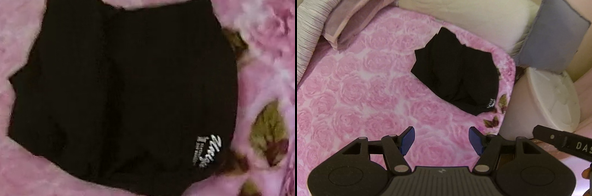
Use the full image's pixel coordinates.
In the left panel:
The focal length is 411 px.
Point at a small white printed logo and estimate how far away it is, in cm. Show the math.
Location: (208, 151)
Opposite edges: (203, 168), (211, 135)
Span in pixels = sqrt((211 - 203)^2 + (168 - 135)^2) = 34 px
Real span: about 3.9 cm
Depth = focal length * real span / span in pixels = 411 * 3.9 / 34 = 47.1 cm
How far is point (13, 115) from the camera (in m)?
0.59
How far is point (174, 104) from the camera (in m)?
0.49
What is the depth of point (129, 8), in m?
0.61
